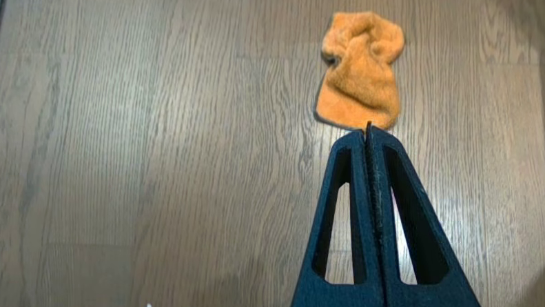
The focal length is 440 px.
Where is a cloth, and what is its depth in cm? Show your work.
Location: (362, 78)
Endpoints: (327, 68), (394, 72)
Size in pixels = sqrt((394 - 327)^2 + (72 - 68)^2) = 67 px
Real size ≈ 10.1 cm
Depth = focal length * real size / size in pixels = 440 * 10.1 / 67 = 66.3 cm
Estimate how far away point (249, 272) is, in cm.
62.4
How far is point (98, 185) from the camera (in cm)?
65.9
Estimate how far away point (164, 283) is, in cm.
62.4
